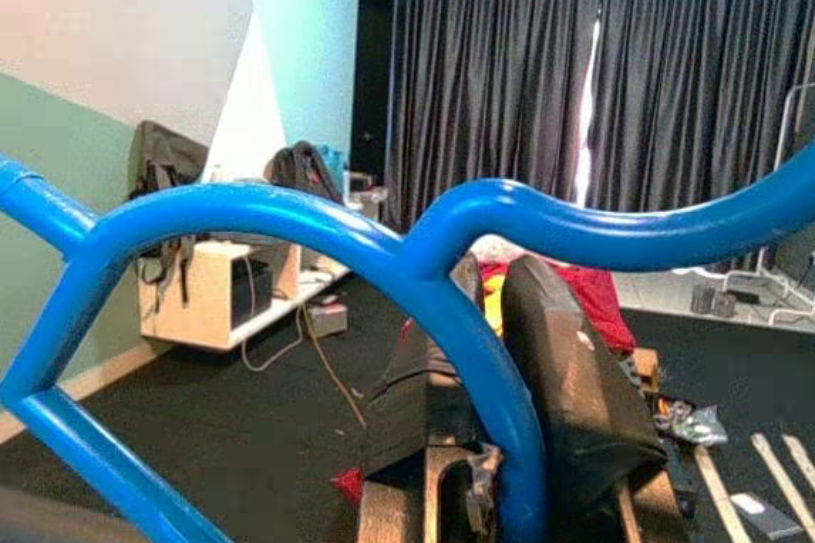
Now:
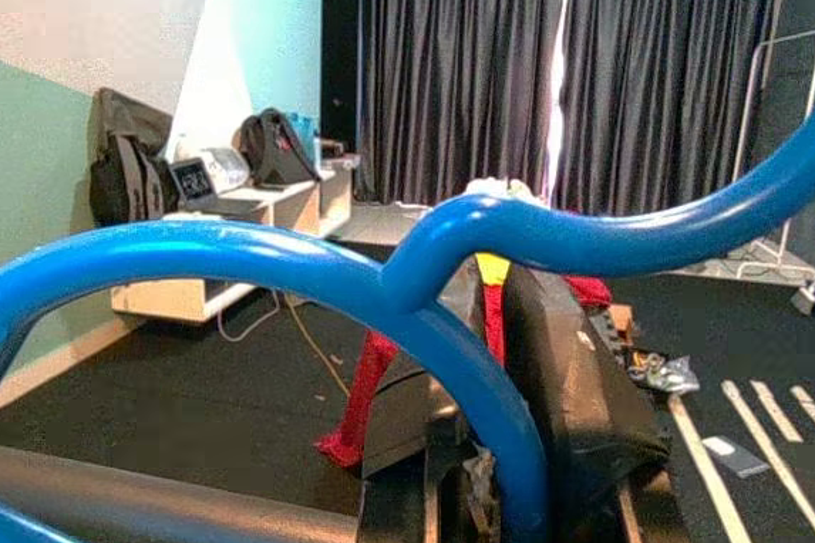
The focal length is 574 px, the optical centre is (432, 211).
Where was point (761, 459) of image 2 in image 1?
[794, 521]
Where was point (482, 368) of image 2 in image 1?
on the gripper
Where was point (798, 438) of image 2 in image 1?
out of view
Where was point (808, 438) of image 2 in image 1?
out of view
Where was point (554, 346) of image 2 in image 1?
on the gripper
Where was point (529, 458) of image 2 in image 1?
on the gripper
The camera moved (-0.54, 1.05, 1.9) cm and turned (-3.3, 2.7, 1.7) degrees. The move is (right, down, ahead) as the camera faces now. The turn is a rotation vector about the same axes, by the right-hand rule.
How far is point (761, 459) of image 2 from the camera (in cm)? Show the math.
Same point in image 1: (794, 521)
Lens distortion: small
Without the rotation = (794, 521) rotated by (3.3, -2.7, -1.7) degrees = (756, 462)
Disparity in x = 756 - 761 = -5 px, too small to triangulate
Estimated depth ≈ 147.7 cm
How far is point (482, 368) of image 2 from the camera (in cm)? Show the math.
Same point in image 1: it moves with the camera, so can't triangulate
Estimated depth ≈ 6.3 cm
